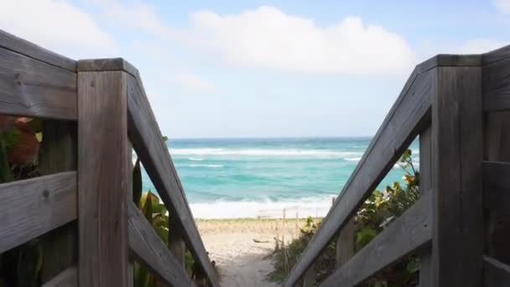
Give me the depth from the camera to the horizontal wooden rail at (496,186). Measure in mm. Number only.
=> 1948
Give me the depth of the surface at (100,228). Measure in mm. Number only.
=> 2010
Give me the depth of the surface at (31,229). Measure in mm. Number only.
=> 1763
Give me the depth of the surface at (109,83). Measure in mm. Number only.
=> 2020
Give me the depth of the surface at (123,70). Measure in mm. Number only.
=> 2045
